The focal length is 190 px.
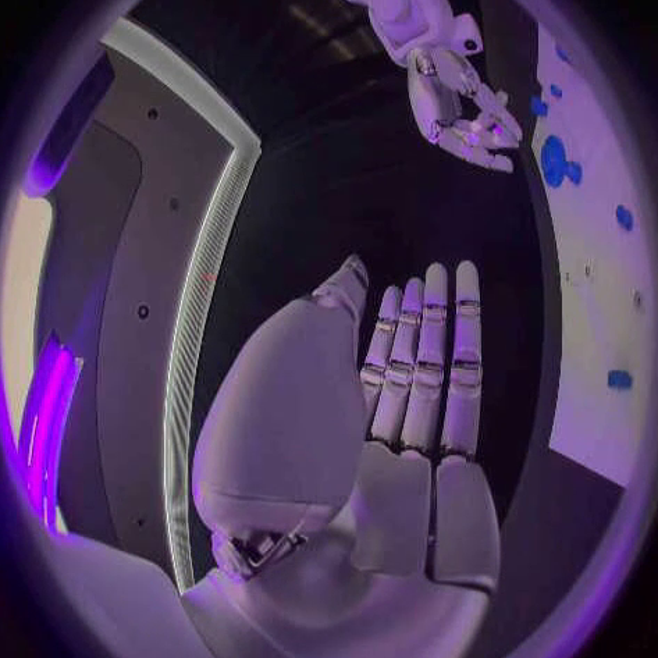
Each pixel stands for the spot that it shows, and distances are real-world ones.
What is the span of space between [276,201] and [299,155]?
313 millimetres

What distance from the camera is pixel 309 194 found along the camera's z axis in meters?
0.81

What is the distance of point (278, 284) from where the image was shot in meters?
0.75

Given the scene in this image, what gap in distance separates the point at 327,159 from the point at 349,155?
0.458 ft

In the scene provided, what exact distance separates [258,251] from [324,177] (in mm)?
451

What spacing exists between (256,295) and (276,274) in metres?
0.13

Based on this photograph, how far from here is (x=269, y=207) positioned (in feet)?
3.23

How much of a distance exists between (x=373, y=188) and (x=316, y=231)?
26.4 cm

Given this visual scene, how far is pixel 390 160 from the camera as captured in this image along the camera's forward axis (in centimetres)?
62.0

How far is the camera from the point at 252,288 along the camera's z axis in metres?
0.86

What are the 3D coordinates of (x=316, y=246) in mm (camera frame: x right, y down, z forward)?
(-48, -250, 689)

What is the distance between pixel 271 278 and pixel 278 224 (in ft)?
0.85

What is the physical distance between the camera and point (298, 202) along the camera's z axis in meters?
0.83

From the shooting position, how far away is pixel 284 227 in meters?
0.84

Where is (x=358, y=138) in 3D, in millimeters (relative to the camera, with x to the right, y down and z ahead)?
(141, -753, 740)

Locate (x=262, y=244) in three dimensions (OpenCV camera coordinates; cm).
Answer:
(-34.8, -35.3, 90.9)

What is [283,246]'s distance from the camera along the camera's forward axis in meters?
0.80

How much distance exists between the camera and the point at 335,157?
78.4 cm
